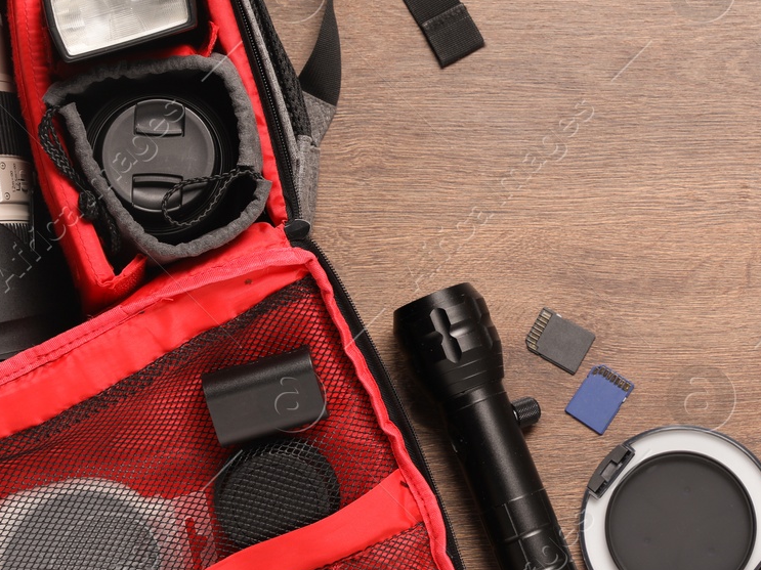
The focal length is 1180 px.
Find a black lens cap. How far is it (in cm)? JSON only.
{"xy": [165, 161], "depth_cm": 60.6}
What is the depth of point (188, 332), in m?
0.589
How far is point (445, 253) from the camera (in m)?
0.733
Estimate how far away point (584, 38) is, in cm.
74.7
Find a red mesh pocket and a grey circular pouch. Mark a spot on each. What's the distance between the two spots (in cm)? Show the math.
Red mesh pocket: at (135, 486), depth ≈ 59.1 cm
Grey circular pouch: at (144, 146), depth ≈ 60.5 cm
Difference in the image plane ≈ 17.1 cm
Depth difference = 60.5 - 59.1 = 1.4 cm
Straight-line distance = √(difference in the image plane² + depth difference²) = √(17.1² + 1.4²) = 17.2 cm
